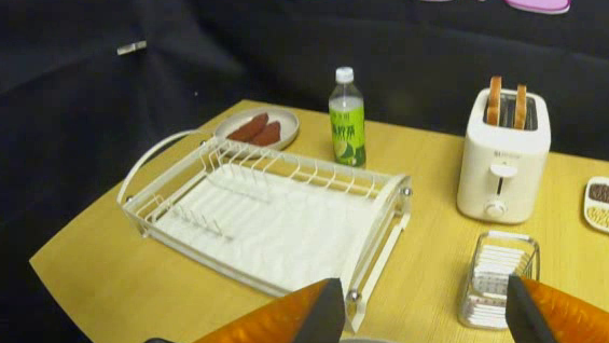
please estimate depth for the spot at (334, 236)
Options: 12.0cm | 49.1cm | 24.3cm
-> 49.1cm
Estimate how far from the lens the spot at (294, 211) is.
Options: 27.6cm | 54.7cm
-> 54.7cm
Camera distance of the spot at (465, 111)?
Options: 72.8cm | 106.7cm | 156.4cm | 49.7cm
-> 72.8cm
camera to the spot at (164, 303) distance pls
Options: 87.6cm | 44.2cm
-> 44.2cm
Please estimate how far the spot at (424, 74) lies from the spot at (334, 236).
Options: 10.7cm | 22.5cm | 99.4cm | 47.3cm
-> 47.3cm
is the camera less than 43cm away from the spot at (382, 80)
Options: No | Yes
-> No
